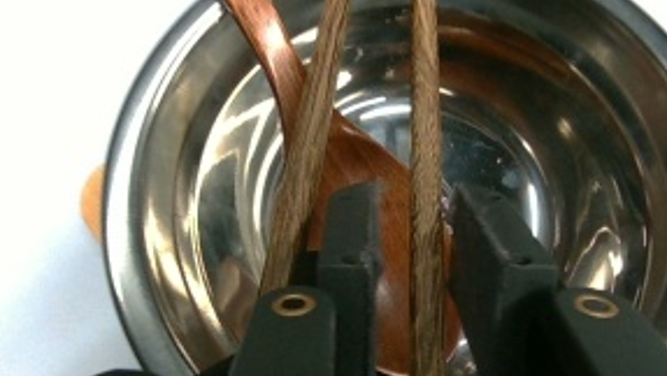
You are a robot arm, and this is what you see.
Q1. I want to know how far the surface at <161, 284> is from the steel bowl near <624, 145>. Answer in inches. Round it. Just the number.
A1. 4

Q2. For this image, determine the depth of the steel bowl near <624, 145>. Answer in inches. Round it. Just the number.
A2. 5

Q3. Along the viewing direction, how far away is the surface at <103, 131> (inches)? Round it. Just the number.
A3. 7

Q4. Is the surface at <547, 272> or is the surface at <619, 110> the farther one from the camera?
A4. surface at <619, 110>

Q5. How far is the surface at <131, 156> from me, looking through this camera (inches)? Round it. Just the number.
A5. 4

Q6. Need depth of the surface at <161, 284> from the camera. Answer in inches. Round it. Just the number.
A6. 4

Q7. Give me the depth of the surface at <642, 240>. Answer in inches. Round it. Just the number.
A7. 5

